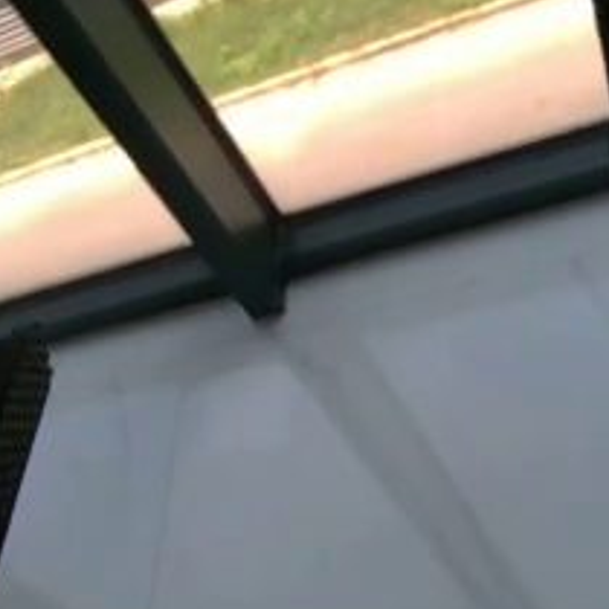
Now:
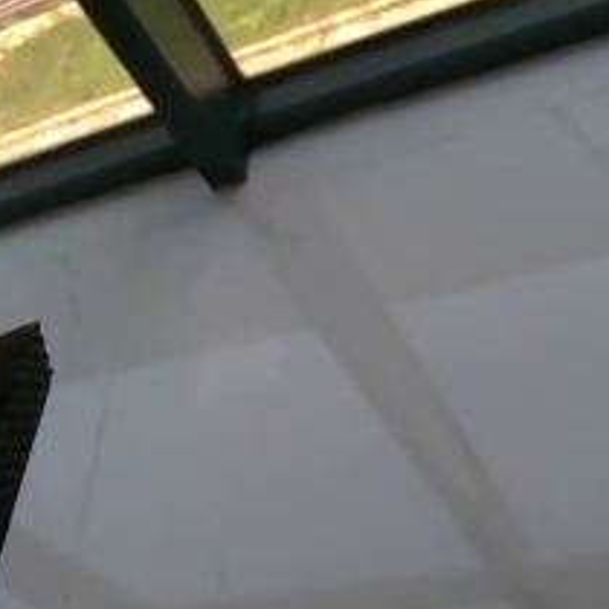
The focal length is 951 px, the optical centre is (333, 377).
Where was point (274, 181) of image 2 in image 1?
[311, 314]
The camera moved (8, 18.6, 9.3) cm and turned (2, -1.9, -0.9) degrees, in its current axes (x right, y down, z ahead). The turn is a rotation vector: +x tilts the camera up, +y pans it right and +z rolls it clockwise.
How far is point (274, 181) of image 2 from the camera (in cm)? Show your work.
Same point in image 1: (311, 314)
Lens distortion: small
With the camera's turn undone = (311, 314) rotated by (-2, 1.9, 0.9) degrees = (343, 347)
Shift in y = 347 - 181 = 166 px
Pixels from centre = 347 - 377 = -30 px
Depth = (focal length × move down - pixels from centre × move ahead) / shift = (951 × 18.6 - (-30) × 9.3) / 166 = (17688.6 - (-279)) / 166 = 17967.6 / 166 = 108.2 cm
